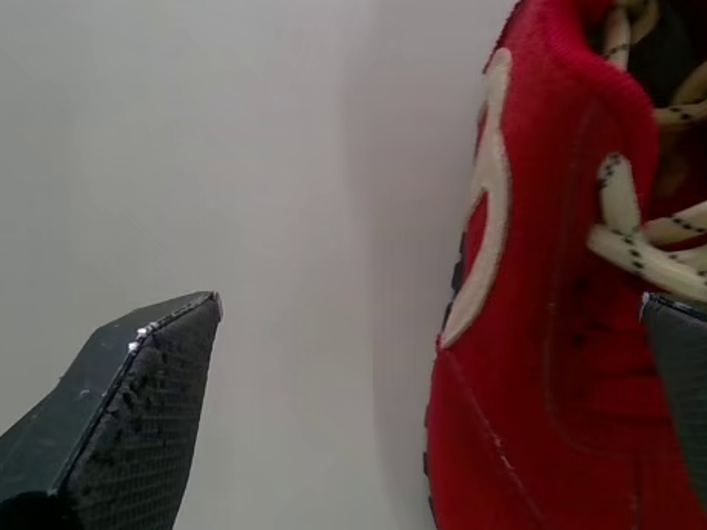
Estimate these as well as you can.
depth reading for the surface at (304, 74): 15 cm.
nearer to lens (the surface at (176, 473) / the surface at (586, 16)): The surface at (176, 473).
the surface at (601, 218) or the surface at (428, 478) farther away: The surface at (428, 478).
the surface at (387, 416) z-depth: 14 cm.
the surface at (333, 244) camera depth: 15 cm.
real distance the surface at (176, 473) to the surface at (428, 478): 6 cm.
